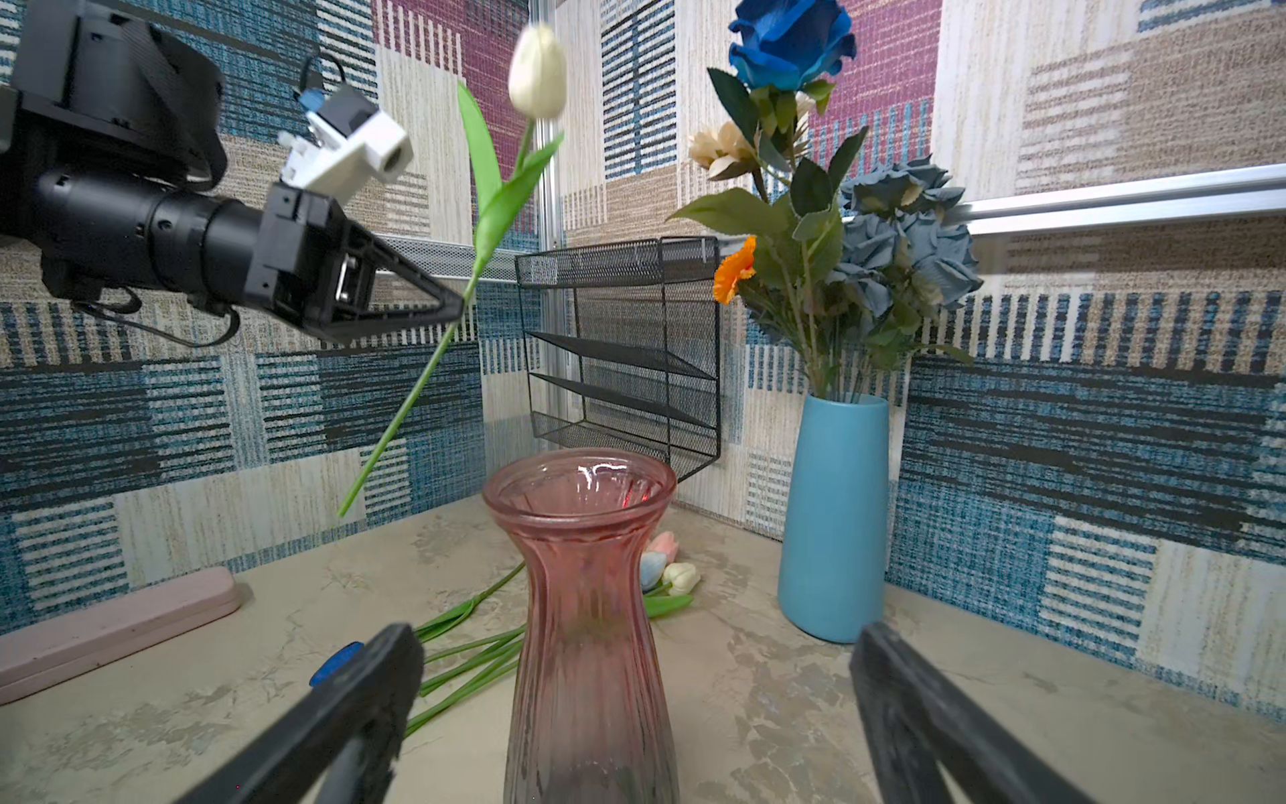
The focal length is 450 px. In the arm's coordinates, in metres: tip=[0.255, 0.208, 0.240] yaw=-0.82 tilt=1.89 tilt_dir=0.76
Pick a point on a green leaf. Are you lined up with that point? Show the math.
Green leaf: at (730, 90)
Going straight down, the gripper lands: below the picture
Error right in the picture ≈ 0.057 m
Error up in the picture ≈ 0.202 m
Picture right, in the arm's axes = (cos(yaw), sin(yaw)) = (cos(-0.82), sin(-0.82)) = (0.682, -0.731)
Picture up, in the arm's axes = (-sin(yaw), cos(yaw)) = (0.731, 0.682)
Move = error right · picture right + error up · picture up = 0.057 · (0.682, -0.731) + 0.202 · (0.731, 0.682) = (0.187, 0.096) m
Goal = tip + move = (0.255, 0.208) + (0.187, 0.096) = (0.442, 0.304) m
Length of the move = √(0.187² + 0.096²) = 0.210 m
Lined up (within 0.02 m)? 0.210 ≥ 0.02, so no
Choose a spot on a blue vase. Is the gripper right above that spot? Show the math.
Blue vase: at (837, 509)
Going straight down, the gripper lands: below the picture
Error right in the picture ≈ 0.186 m
Error up in the picture ≈ 0.304 m
Picture right, in the arm's axes = (cos(yaw), sin(yaw)) = (cos(-0.82), sin(-0.82)) = (0.682, -0.731)
Picture up, in the arm's axes = (-sin(yaw), cos(yaw)) = (0.731, 0.682)
Move = error right · picture right + error up · picture up = 0.186 · (0.682, -0.731) + 0.304 · (0.731, 0.682) = (0.349, 0.071) m
Goal = tip + move = (0.255, 0.208) + (0.349, 0.071) = (0.604, 0.279) m
Length of the move = √(0.349² + 0.071²) = 0.356 m
Lined up (within 0.02 m)? 0.356 ≥ 0.02, so no
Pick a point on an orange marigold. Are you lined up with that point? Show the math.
Orange marigold: at (739, 266)
Going straight down, the gripper lands: below the picture
Error right in the picture ≈ 0.106 m
Error up in the picture ≈ 0.378 m
Picture right, in the arm's axes = (cos(yaw), sin(yaw)) = (cos(-0.82), sin(-0.82)) = (0.682, -0.731)
Picture up, in the arm's axes = (-sin(yaw), cos(yaw)) = (0.731, 0.682)
Move = error right · picture right + error up · picture up = 0.106 · (0.682, -0.731) + 0.378 · (0.731, 0.682) = (0.349, 0.180) m
Goal = tip + move = (0.255, 0.208) + (0.349, 0.180) = (0.604, 0.388) m
Length of the move = √(0.349² + 0.180²) = 0.393 m
Lined up (within 0.02 m)? 0.393 ≥ 0.02, so no
